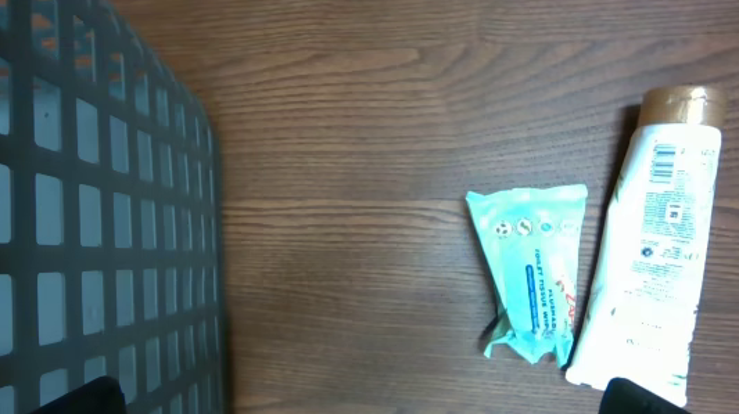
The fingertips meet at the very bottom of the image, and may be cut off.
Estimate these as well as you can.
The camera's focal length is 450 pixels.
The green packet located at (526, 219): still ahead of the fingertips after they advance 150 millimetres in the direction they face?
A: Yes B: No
A
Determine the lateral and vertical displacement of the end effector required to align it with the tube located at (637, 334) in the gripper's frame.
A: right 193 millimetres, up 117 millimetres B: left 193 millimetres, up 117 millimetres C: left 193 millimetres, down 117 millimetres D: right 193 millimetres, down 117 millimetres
D
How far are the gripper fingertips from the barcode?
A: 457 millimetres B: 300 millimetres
B
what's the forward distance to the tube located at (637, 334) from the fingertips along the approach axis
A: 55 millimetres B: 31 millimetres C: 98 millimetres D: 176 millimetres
D
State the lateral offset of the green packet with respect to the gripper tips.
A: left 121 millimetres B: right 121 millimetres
B
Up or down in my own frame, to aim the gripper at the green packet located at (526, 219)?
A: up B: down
B
